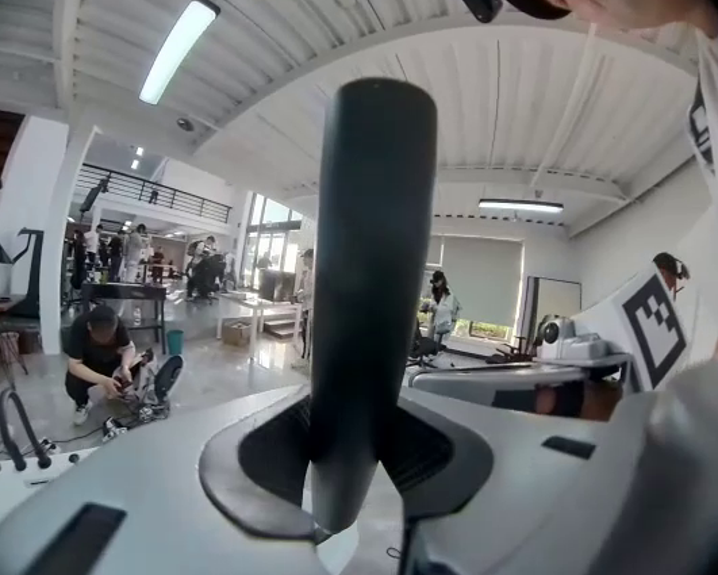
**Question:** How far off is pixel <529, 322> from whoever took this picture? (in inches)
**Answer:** about 131.1 in

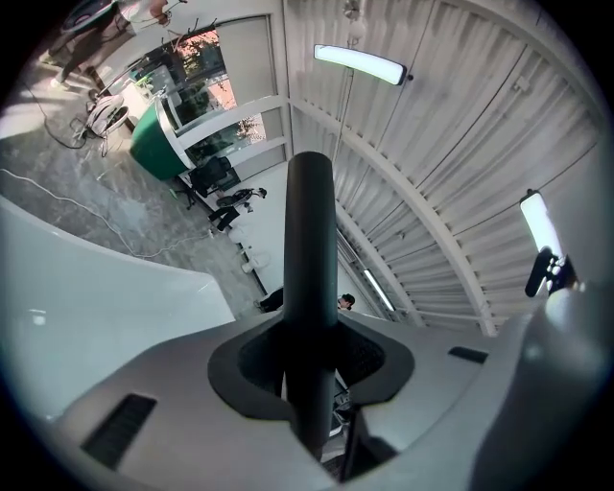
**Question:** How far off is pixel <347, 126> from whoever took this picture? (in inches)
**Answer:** about 69.8 in

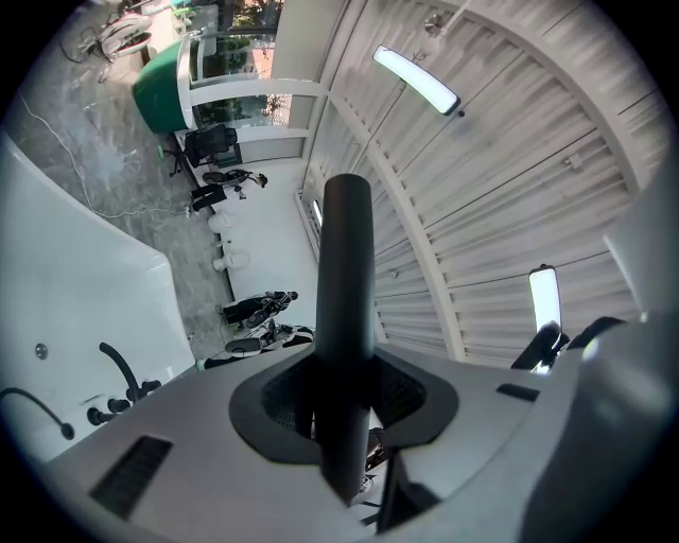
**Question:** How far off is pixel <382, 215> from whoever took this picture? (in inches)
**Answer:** about 87.4 in

